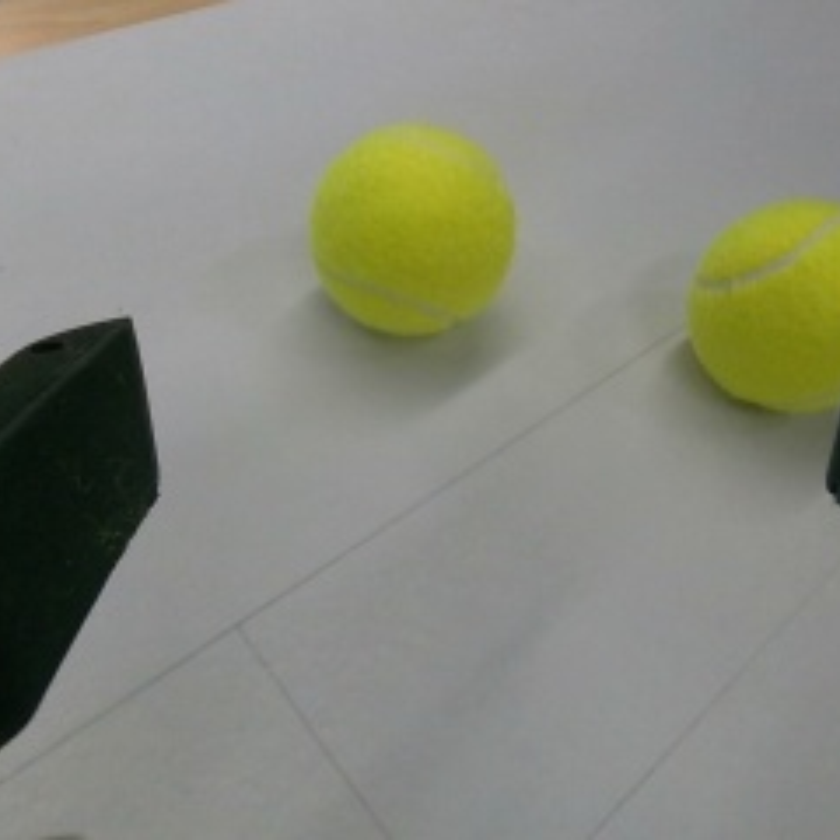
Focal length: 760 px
- In this image, is the yellow-green tennis ball at (411, 211) narrower than 100 millimetres? Reply YES or NO.
- YES.
